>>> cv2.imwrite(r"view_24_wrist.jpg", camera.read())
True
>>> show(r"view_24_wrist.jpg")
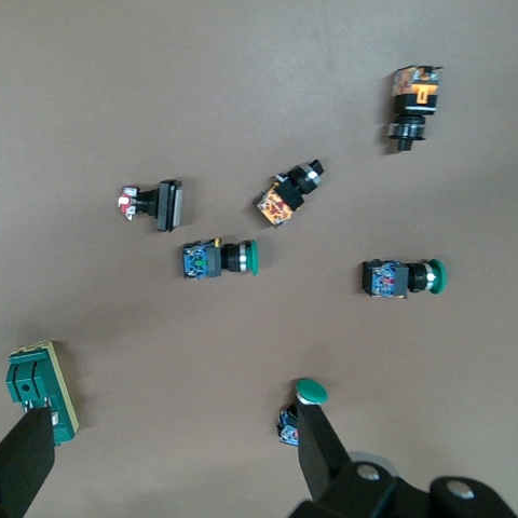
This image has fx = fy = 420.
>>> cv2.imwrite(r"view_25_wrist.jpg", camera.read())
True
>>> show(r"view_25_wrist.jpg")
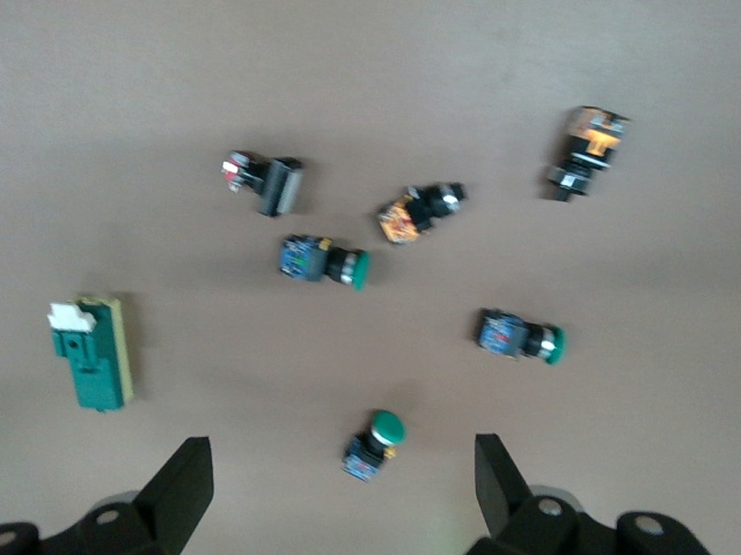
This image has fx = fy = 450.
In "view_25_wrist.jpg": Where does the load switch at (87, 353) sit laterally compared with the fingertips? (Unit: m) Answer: left 0.264 metres
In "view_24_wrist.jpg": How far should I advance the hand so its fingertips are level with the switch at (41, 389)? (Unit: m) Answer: ~0.280 metres
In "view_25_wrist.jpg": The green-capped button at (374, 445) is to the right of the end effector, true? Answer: yes
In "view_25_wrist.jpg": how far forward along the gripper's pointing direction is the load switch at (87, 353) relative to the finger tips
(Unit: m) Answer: ~0.267 metres
